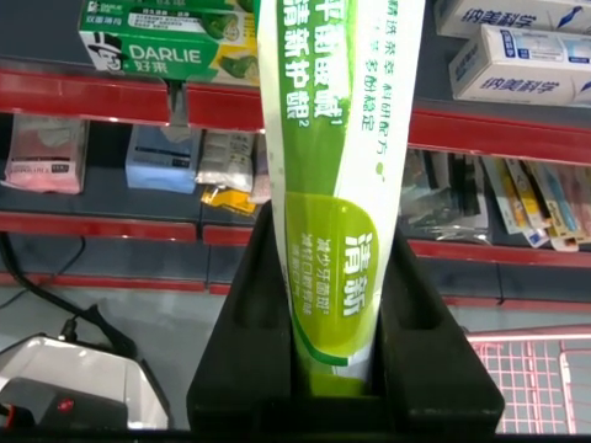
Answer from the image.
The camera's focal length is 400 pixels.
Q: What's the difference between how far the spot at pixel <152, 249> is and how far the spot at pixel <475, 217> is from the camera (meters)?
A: about 0.315 m
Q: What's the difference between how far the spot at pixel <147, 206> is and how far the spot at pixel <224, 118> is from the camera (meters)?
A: about 0.367 m
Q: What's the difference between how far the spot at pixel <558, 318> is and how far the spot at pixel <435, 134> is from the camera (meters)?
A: about 0.910 m
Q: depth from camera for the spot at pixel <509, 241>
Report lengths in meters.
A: about 0.801 m
